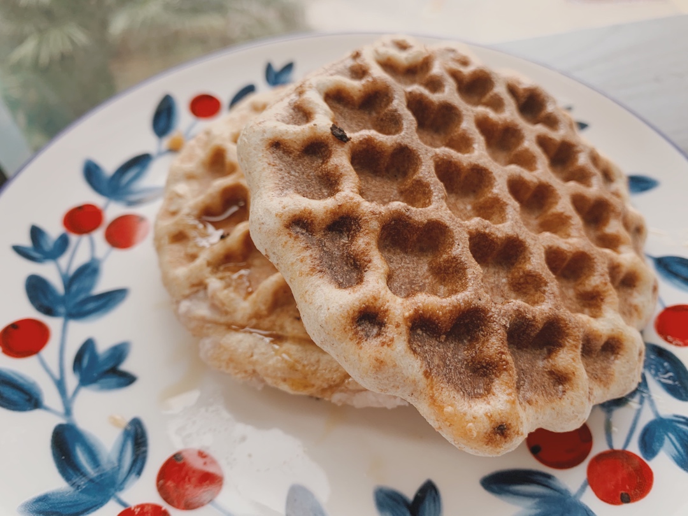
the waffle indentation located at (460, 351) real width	22 mm.
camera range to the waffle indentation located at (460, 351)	165 mm.
